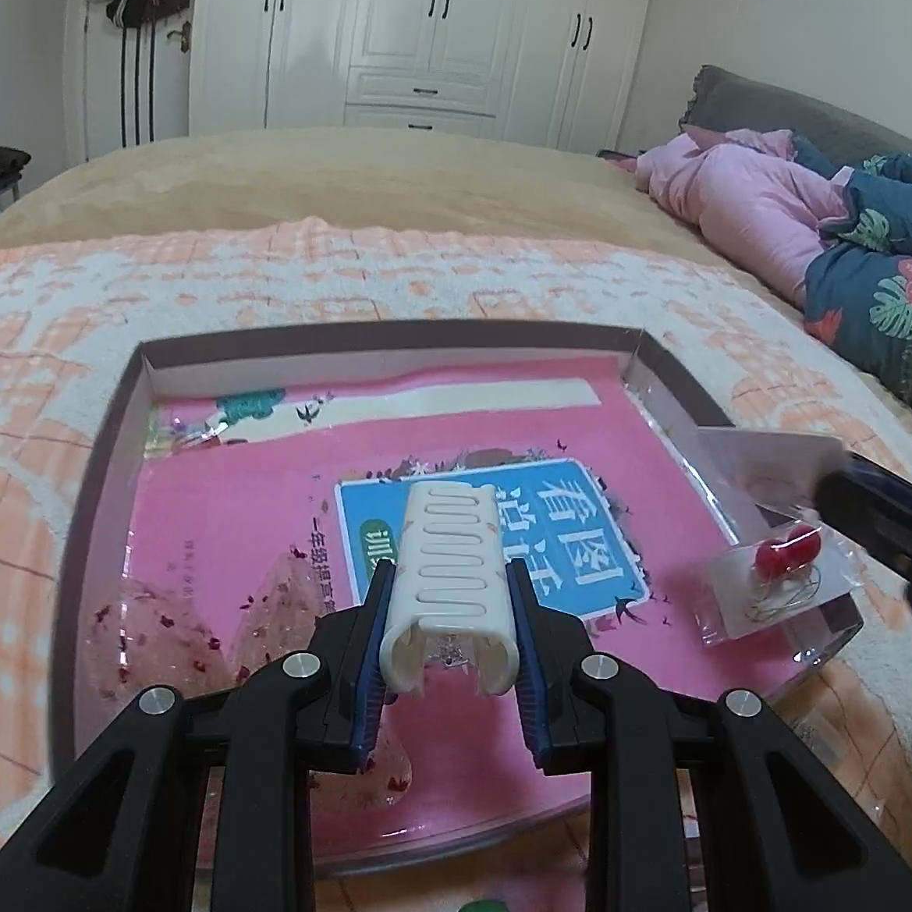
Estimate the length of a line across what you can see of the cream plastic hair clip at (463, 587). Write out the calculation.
Real span ≈ 2.5 cm
Opposite edges: (393, 586), (507, 588)
Span in the image = sqrt((507 - 393)^2 + (588 - 586)^2) = 114 px
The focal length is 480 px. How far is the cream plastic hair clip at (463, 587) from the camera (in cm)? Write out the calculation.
Distance from the camera = focal length * real span / span in the image = 480 * 2.5 / 114 = 10.5 cm
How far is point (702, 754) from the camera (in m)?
0.061
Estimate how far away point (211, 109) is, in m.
1.655
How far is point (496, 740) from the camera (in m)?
0.140
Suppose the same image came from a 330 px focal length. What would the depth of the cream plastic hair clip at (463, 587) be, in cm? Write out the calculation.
Distance from the camera = focal length * real span / span in the image = 330 * 2.5 / 114 = 7.2 cm
